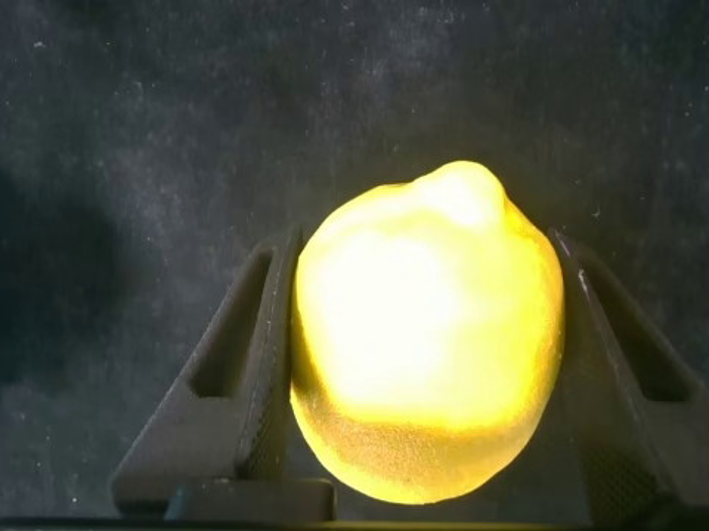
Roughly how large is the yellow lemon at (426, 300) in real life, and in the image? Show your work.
Actual span: about 7.5 cm
Endpoints: (426, 174), (426, 502)
Span in the image = 502 - 174 = 328 px
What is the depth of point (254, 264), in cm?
11.4
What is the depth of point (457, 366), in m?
0.097
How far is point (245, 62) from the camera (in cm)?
11.7
